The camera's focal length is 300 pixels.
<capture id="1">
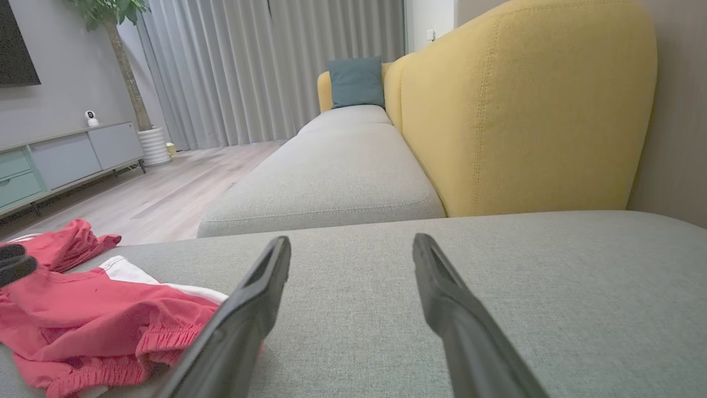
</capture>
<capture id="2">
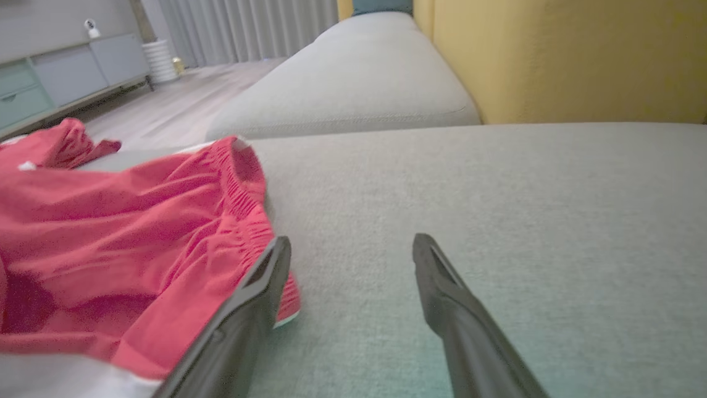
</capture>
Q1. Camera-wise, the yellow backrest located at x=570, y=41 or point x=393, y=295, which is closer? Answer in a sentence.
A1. When the yellow backrest located at x=570, y=41 and point x=393, y=295 are compared by distance to the camera, the closer is point x=393, y=295.

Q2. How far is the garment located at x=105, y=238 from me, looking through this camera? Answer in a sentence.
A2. Measured from the camera, the garment located at x=105, y=238 is 171 millimeters away.

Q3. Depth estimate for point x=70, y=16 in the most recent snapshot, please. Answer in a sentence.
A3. The distance between the lens and point x=70, y=16 in the most recent snapshot is 2377 millimeters.

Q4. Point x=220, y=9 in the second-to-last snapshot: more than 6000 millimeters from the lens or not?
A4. No

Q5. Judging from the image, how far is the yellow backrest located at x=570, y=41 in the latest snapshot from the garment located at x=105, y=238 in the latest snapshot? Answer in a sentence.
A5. A string stretched from the yellow backrest located at x=570, y=41 in the latest snapshot to the garment located at x=105, y=238 in the latest snapshot would measure 555 millimeters.

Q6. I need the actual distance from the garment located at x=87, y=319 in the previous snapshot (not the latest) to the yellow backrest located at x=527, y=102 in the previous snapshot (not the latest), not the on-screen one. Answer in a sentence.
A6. Taking depth into account, the garment located at x=87, y=319 in the previous snapshot (not the latest) and the yellow backrest located at x=527, y=102 in the previous snapshot (not the latest) are 608 millimeters apart.

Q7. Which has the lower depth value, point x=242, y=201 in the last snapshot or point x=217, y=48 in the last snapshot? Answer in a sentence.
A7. Comparing point x=242, y=201 in the last snapshot and point x=217, y=48 in the last snapshot, the smaller distance from the camera belongs to point x=242, y=201 in the last snapshot.

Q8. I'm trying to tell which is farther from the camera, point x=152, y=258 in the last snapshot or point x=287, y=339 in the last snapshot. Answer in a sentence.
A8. Checking point x=152, y=258 in the last snapshot against point x=287, y=339 in the last snapshot, the farther from the camera turns out to be point x=152, y=258 in the last snapshot.

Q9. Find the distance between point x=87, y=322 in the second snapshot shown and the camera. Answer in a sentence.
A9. The range from the camera to point x=87, y=322 in the second snapshot shown is 154 millimeters.

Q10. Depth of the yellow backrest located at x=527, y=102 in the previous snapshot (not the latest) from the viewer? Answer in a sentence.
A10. The z-distance from the camera to the yellow backrest located at x=527, y=102 in the previous snapshot (not the latest) is 490 millimeters.

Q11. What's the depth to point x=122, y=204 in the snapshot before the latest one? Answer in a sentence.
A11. Relative to the camera, point x=122, y=204 in the snapshot before the latest one sits at a depth of 2018 millimeters.

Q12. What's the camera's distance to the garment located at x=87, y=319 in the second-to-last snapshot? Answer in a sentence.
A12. The garment located at x=87, y=319 in the second-to-last snapshot has a depth from the camera of 234 millimeters.

